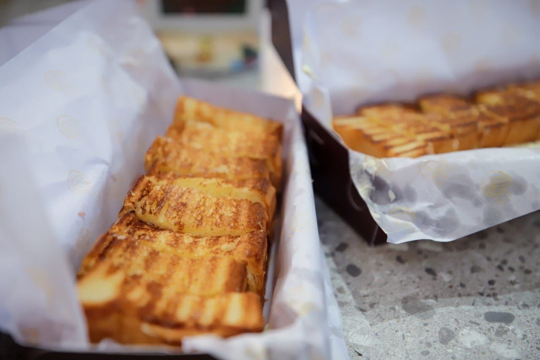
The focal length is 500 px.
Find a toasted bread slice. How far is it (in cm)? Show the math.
Pixel: (178, 247)
Endpoints: (95, 242), (265, 255)
Apparent span = sqrt((265 - 95)^2 + (255 - 242)^2) = 170 px
Actual span ≈ 10.2 cm
Depth = focal length * actual span / apparent span = 500 * 10.2 / 170 = 30.0 cm
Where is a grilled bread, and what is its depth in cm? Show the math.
Pixel: (189, 234)
Endpoints: (133, 342), (250, 115)
Apparent span = sqrt((250 - 133)^2 + (342 - 115)^2) = 255 px
Actual span ≈ 15.4 cm
Depth = focal length * actual span / apparent span = 500 * 15.4 / 255 = 30.2 cm
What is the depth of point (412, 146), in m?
0.40
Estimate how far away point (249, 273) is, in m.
0.30
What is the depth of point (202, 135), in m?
0.41
